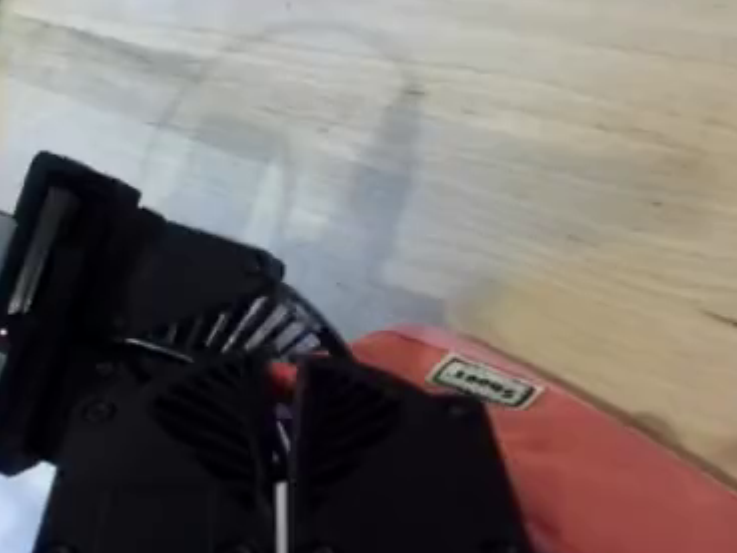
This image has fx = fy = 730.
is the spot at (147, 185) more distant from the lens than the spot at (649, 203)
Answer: Yes.
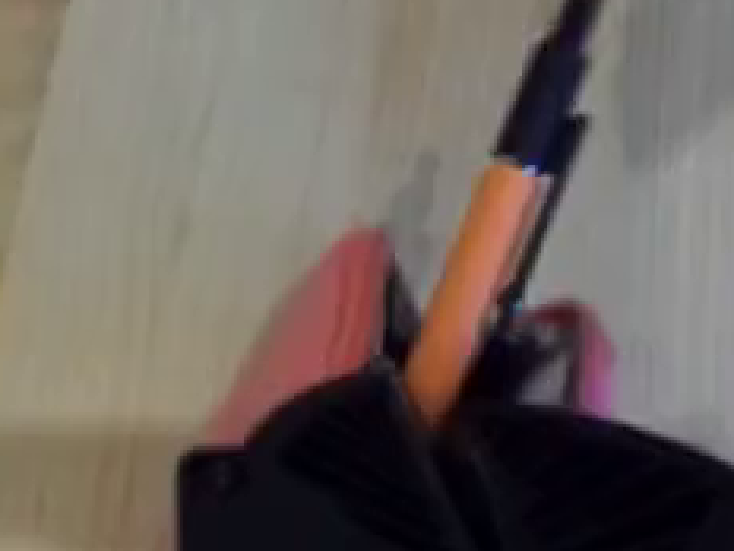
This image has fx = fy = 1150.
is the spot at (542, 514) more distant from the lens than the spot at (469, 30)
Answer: No.
